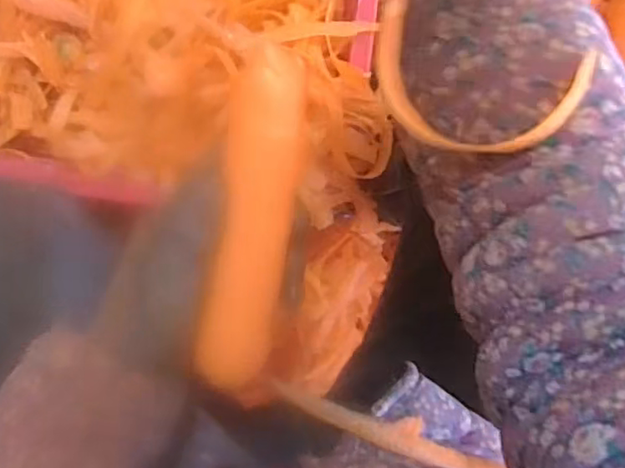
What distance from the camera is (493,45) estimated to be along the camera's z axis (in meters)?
0.255

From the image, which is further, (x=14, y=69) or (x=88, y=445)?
(x=14, y=69)

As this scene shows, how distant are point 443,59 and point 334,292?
413 mm

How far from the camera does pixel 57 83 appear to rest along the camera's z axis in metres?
0.596

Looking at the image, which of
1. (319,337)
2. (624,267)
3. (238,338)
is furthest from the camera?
(319,337)

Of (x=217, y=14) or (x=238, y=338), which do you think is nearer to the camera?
(x=238, y=338)

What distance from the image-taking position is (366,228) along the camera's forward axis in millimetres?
667

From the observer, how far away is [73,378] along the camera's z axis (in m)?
0.300

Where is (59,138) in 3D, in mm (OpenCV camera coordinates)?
(-249, -94, 605)

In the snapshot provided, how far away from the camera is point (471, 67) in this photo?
25.9 cm

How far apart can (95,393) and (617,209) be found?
247 millimetres

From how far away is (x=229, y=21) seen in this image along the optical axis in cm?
58.9

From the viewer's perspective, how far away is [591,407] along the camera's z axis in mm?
231

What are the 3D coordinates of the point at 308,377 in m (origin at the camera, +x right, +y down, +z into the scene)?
(-0.004, 0.160, 0.689)

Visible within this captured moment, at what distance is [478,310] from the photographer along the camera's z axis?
0.945 ft

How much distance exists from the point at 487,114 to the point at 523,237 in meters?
0.053

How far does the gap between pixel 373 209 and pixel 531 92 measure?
1.367 feet

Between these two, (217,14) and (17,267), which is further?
(217,14)

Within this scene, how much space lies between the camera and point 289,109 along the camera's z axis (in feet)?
0.899

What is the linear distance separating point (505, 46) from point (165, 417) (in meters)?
0.235

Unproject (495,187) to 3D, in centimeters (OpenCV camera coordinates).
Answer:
(7.8, -2.0, 26.6)

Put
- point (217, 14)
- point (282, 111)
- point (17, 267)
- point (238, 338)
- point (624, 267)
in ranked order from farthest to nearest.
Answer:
point (217, 14) > point (17, 267) > point (238, 338) > point (282, 111) > point (624, 267)

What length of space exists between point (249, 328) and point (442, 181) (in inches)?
4.65
